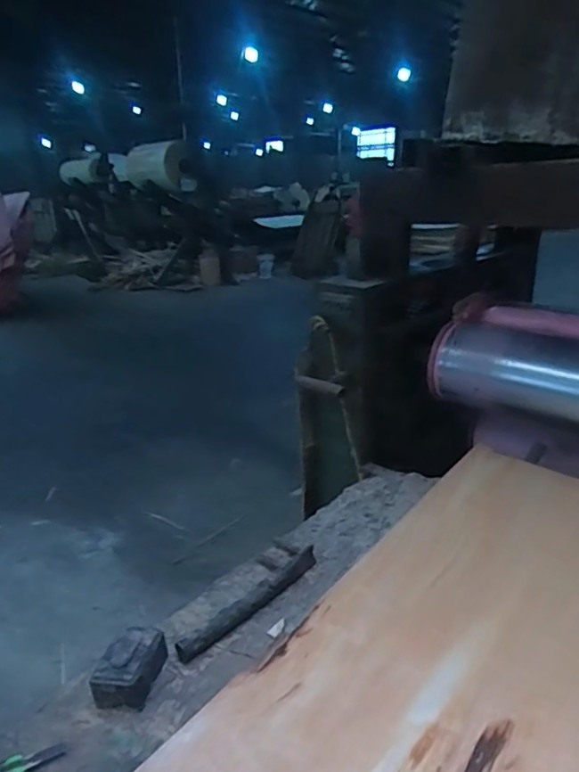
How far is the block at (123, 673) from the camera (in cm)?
85.2
